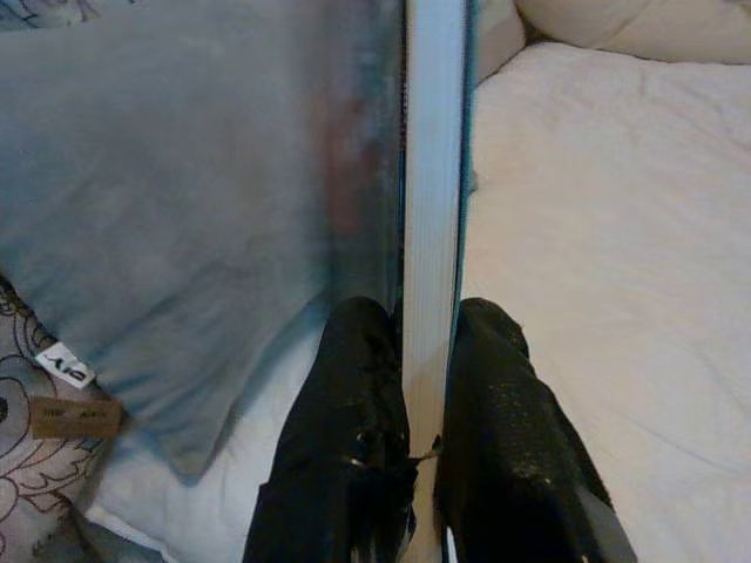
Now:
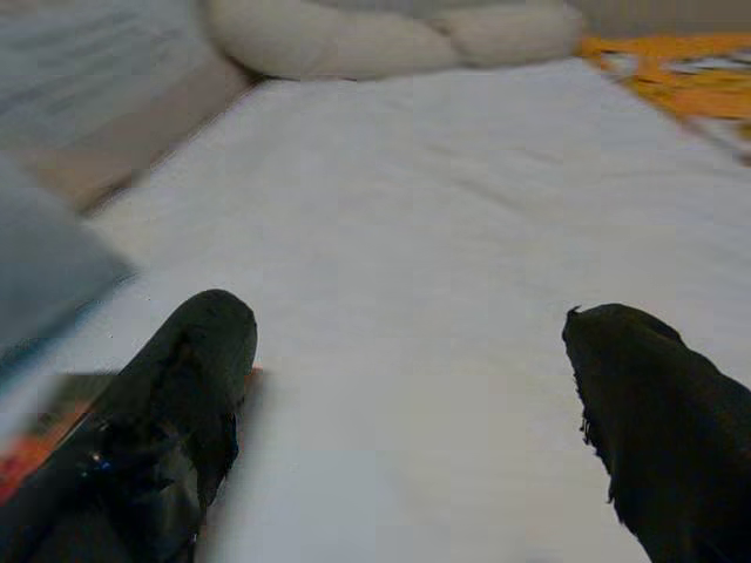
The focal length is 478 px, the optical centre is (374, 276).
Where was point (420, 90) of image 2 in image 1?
[718, 83]
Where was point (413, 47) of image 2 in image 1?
[721, 34]
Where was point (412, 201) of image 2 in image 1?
[722, 193]
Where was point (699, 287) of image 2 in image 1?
out of view
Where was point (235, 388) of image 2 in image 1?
on the gripper
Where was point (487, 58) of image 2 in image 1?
out of view
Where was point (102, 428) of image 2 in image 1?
on the gripper
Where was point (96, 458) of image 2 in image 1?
on the gripper
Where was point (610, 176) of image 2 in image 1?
out of view
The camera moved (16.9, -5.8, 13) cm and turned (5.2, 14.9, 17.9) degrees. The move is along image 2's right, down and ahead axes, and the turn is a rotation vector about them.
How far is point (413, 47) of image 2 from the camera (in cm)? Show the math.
In image 1: (721, 34)
Lens distortion: small
With the camera's turn undone = (721, 34) rotated by (-5.2, -14.9, -17.9) degrees = (483, 48)
Shift in x = 483 − 413 = 70 px
Pixels from centre = 483 − 374 = 109 px
Depth = (focal length × move right − pixels from centre × move ahead) / shift = (478 × 16.9 − 109 × 13) / 70 = (8078.2 − 1417) / 70 = 6661.2 / 70 = 95.2 cm
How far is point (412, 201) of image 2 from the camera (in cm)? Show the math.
In image 1: (722, 193)
Lens distortion: small
With the camera's turn undone = (722, 193) rotated by (-5.2, -14.9, -17.9) degrees = (528, 174)
Shift in x = 528 − 412 = 116 px
Pixels from centre = 528 − 374 = 154 px
Depth = (focal length × move right − pixels from centre × move ahead) / shift = (478 × 16.9 − 154 × 13) / 116 = (8078.2 − 2002) / 116 = 6076.2 / 116 = 52.4 cm
